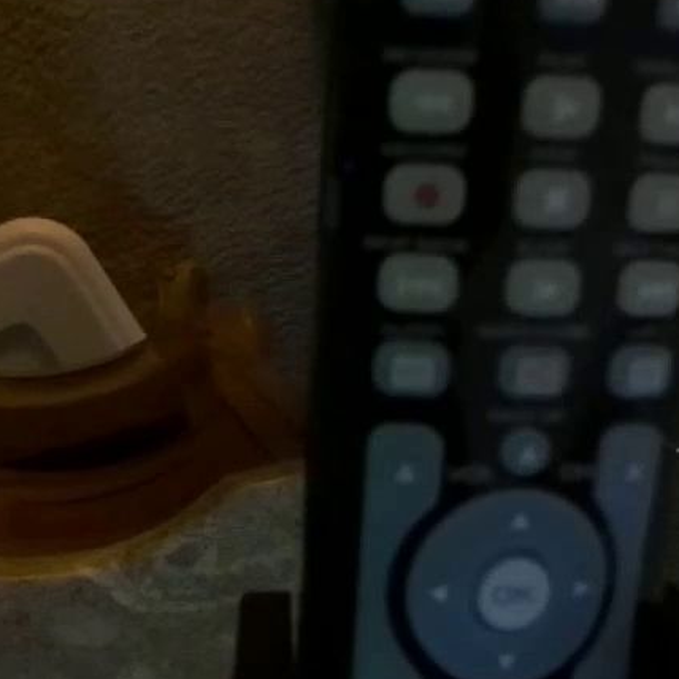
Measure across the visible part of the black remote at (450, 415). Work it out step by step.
True size ≈ 4.6 cm
Edges: (312, 411), (677, 422)
Size in pixels = √((677 - 312)² + (422 - 411)²) = 365 px
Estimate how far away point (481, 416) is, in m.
0.140
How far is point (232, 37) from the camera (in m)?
0.897
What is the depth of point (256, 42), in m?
0.901
